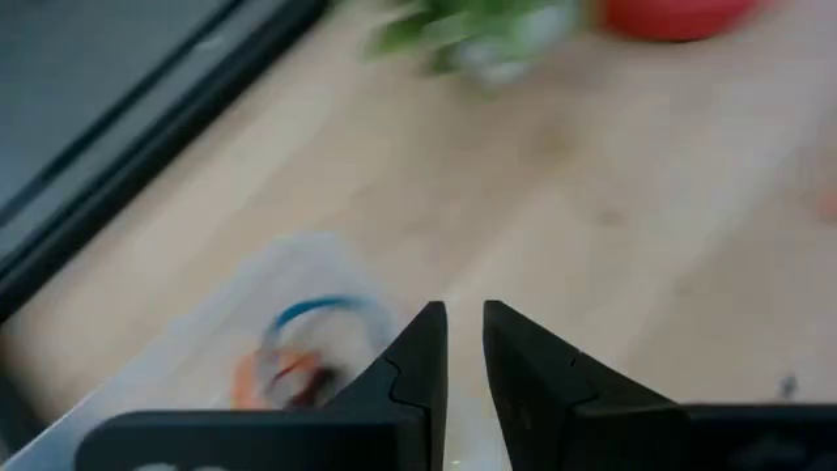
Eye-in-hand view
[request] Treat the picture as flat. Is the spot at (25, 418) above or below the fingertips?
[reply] Below.
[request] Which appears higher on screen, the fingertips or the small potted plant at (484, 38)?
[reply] The small potted plant at (484, 38).
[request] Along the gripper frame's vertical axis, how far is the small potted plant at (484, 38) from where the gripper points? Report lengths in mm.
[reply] Up by 75 mm.
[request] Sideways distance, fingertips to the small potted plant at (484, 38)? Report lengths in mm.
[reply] Right by 17 mm.
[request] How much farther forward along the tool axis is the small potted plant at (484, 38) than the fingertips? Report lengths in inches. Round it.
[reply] 4 in.
